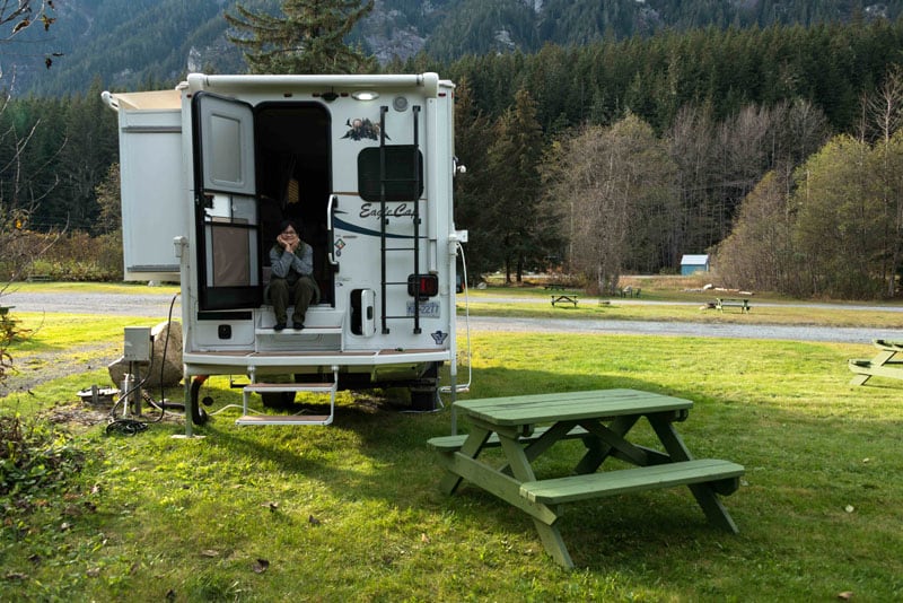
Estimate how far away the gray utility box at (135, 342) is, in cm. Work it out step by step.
Edges: (137, 326), (137, 362)
Physical size ≈ 33.3 cm
Size in the image = 362 - 326 = 36 px
Focal length ≈ 680 px
Depth = focal length · physical size / size in the image = 680 · 33.3 / 36 = 629.0 cm
